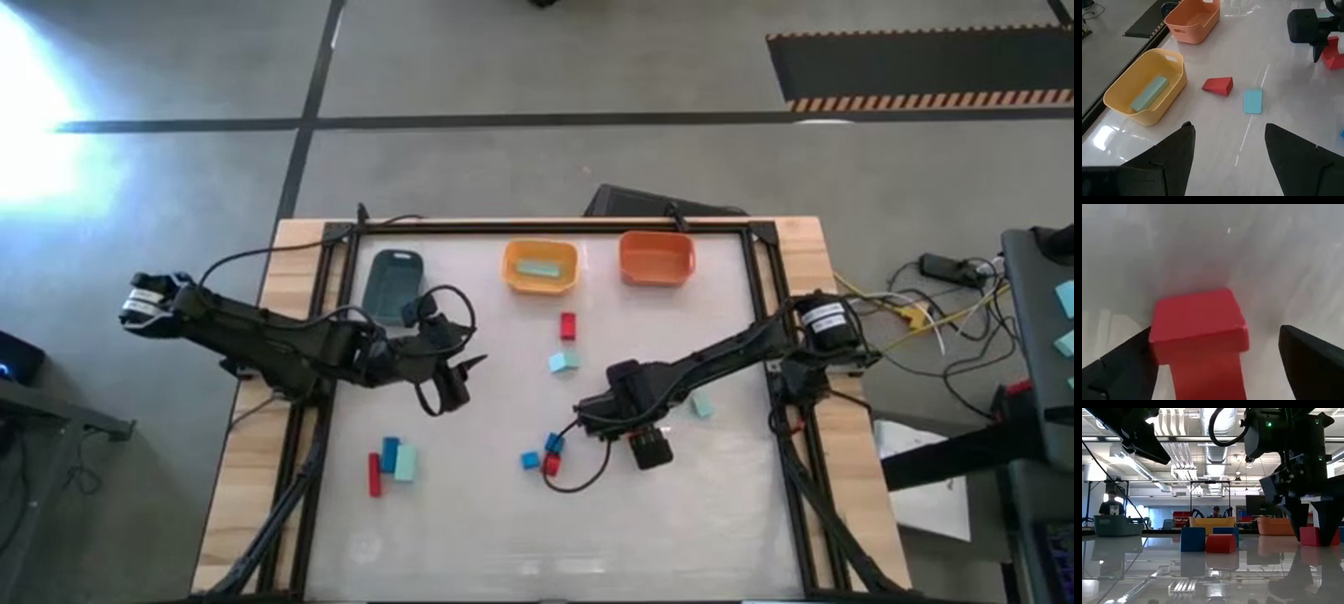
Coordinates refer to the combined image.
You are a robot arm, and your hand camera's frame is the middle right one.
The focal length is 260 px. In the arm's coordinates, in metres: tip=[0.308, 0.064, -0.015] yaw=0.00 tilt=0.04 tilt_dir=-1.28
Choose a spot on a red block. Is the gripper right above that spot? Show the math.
Red block: pixel (1198, 323)
Spot straight below the gripper: (1225, 339)
Gap right in the picture ≈ -0.012 m
Gap up in the picture ≈ 0.020 m
Picture right, in the arm's axes = (cos(yaw), sin(yaw)) = (cos(0.00), sin(0.00)) = (1.000, 0.000)
Picture up, in the arm's axes = (-sin(yaw), cos(yaw)) = (0.000, 1.000)
Move = gap right × picture right + gap up × picture up = -0.012 × (1.000, 0.000) + 0.020 × (0.000, 1.000) = (-0.012, 0.020) m
New position = tip + move = (0.308, 0.064) + (-0.012, 0.020) = (0.296, 0.084) m
Distance to move = √((-0.012)² + 0.020²) = 0.023 m
Lined up (within 0.02 m)? 0.023 ≥ 0.02, so no
